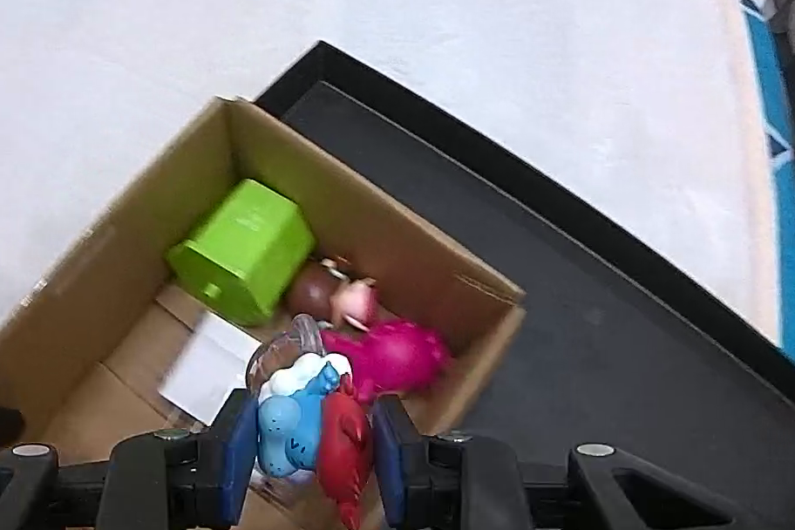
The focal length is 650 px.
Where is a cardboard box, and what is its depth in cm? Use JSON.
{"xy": [90, 277], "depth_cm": 26.6}
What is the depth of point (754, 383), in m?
0.32
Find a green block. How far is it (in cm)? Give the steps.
Location: (247, 260)
Opposite edges: (203, 304), (288, 199)
Size in pixels = √((288 - 203)² + (304 - 199)²) = 135 px
Physical size ≈ 6.5 cm
Depth = focal length · physical size / size in pixels = 650 · 6.5 / 135 = 31.3 cm
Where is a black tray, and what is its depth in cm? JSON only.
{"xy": [646, 286], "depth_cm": 34.3}
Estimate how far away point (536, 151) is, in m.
0.38
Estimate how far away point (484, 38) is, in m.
0.42
